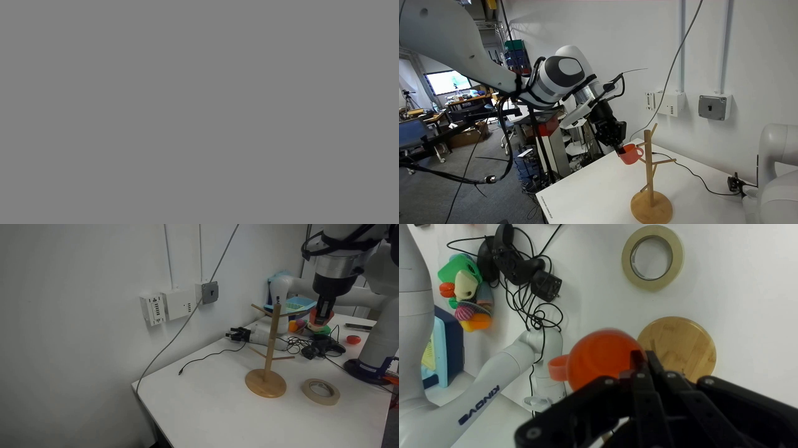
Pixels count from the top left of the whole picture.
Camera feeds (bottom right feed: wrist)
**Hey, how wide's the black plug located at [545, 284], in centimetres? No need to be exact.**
I'd say 7 cm.

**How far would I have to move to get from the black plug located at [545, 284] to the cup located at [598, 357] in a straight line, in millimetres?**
My estimate is 387 mm.

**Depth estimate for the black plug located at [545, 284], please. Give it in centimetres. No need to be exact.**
The depth is 52 cm.

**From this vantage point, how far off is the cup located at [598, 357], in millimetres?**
It's roughly 175 mm from the lens.

